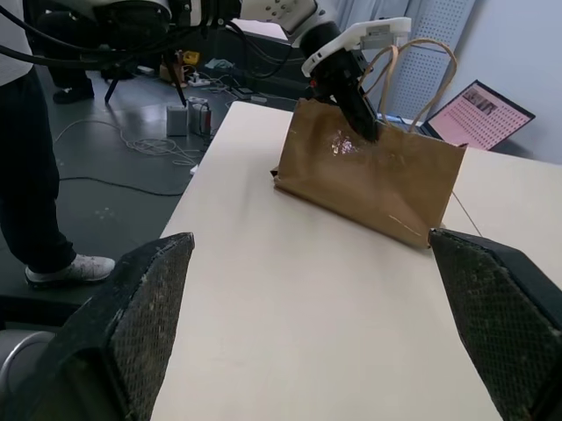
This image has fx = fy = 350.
The surface at (x=457, y=132) lies at roughly 96.9 cm from the camera.
Measured in 3D, the distance from the surface at (x=477, y=298) to the surface at (x=178, y=286) is 7.2 cm.
Seen from the camera, the surface at (x=239, y=253) lies at a depth of 33.5 cm.
The direct distance between the surface at (x=371, y=127) and the surface at (x=226, y=191) works out to 18.1 cm.
Measured from the camera, the closer of the surface at (x=226, y=191) and the surface at (x=494, y=111) is the surface at (x=226, y=191).
